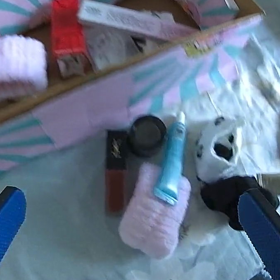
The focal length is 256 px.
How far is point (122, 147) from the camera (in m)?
0.246
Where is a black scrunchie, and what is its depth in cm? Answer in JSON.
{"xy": [228, 195], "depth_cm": 23.3}
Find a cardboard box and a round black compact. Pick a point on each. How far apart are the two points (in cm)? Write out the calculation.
Cardboard box: at (67, 117), depth: about 19.6 cm
Round black compact: at (147, 135), depth: about 24.7 cm
Offset across the image: about 6.8 cm
Depth offset = 24.7 - 19.6 = 5.1 cm
Straight-line distance = sqrt(offset across the image^2 + depth offset^2) = sqrt(6.8^2 + 5.1^2) = 8.5 cm
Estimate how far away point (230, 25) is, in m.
0.198
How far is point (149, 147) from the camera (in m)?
0.245
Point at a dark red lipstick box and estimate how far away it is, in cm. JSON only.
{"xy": [115, 172], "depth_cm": 23.8}
